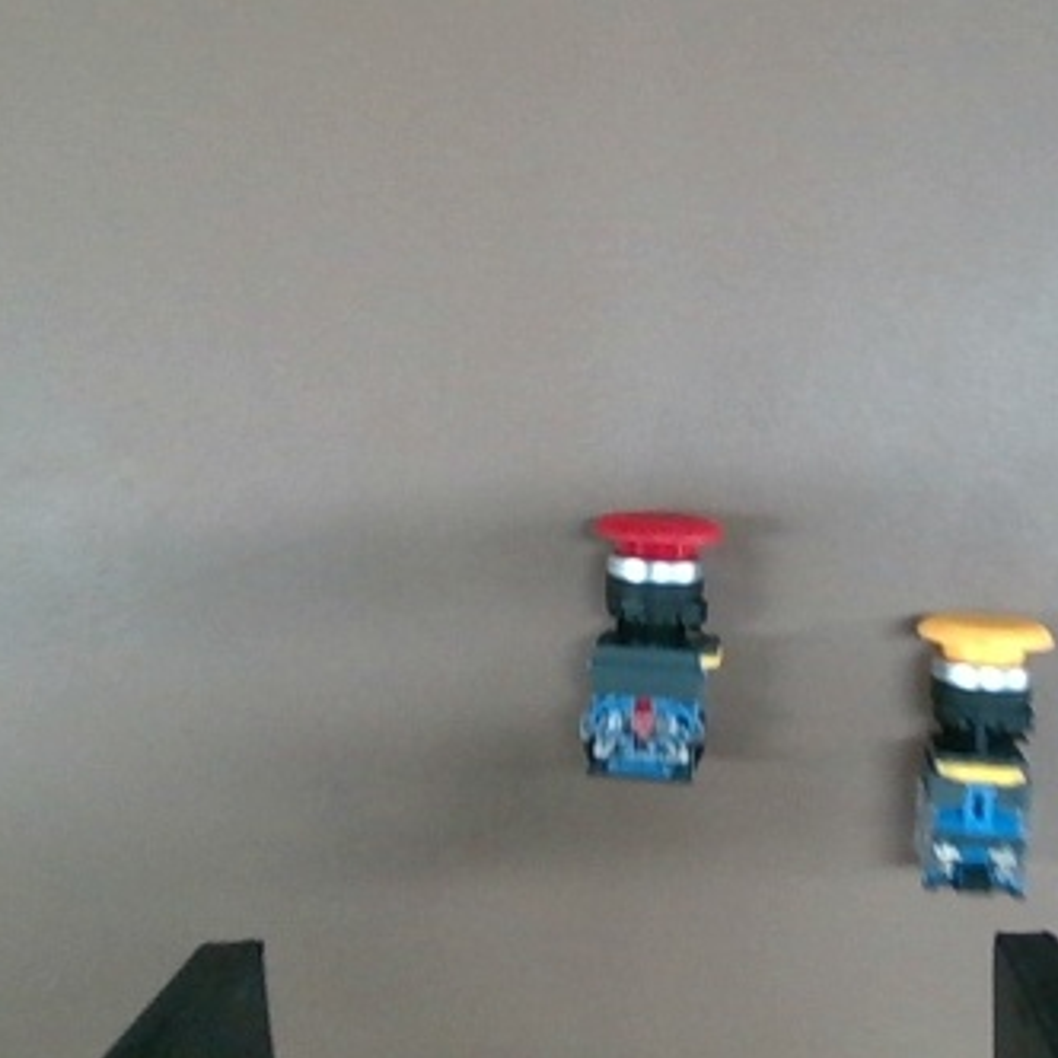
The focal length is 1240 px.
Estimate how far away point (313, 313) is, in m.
0.398
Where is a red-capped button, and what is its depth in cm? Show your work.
Location: (658, 536)
Edge pixels: (600, 535), (721, 535)
Span in pixels = 721 - 600 = 121 px
Physical span ≈ 3.6 cm
Distance = focal length * physical span / span in pixels = 1240 * 3.6 / 121 = 36.9 cm
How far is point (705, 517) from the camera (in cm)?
38.9
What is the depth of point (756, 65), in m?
0.380
